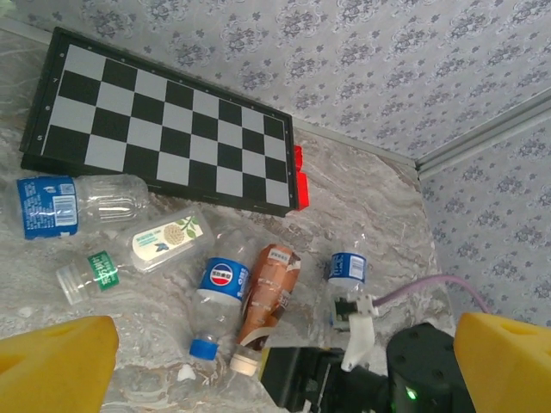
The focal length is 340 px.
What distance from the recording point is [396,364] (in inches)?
9.77

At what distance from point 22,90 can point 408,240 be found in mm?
704

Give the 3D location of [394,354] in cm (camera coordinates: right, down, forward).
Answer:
(8.8, 11.3, 25.6)

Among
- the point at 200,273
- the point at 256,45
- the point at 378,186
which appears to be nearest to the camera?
the point at 200,273

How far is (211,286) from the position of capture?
0.396m

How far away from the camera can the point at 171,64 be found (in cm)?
54.0

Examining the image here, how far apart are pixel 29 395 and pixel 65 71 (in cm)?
44.2

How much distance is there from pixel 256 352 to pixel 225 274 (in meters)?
0.105

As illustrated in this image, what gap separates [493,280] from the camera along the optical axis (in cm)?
73.5

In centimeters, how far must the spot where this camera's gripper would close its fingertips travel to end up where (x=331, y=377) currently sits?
26.3

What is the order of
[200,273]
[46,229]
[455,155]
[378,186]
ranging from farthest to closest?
[455,155] → [378,186] → [200,273] → [46,229]

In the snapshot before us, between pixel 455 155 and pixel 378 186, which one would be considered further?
pixel 455 155

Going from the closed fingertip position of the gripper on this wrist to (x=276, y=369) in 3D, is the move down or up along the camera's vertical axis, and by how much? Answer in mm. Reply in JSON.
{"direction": "down", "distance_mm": 130}

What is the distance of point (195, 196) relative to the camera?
46.2 centimetres

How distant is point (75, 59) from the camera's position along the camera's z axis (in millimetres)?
411

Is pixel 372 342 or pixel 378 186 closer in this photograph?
pixel 372 342

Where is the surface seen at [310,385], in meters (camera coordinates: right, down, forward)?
(0.029, 0.171, 0.320)

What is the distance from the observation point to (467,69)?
23.81 inches

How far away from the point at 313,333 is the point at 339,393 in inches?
7.63

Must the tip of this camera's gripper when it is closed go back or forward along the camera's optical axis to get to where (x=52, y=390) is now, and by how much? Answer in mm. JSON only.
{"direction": "back", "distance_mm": 24}

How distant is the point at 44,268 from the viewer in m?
0.353

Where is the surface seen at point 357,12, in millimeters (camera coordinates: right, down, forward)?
(112, -279, 480)

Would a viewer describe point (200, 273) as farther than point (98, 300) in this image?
Yes

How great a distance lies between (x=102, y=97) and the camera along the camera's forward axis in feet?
1.356

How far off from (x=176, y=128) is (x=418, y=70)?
1.432 ft

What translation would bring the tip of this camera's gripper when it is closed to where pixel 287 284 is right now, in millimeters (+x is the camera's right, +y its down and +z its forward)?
(10, 68, 356)

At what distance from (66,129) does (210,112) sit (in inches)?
7.55
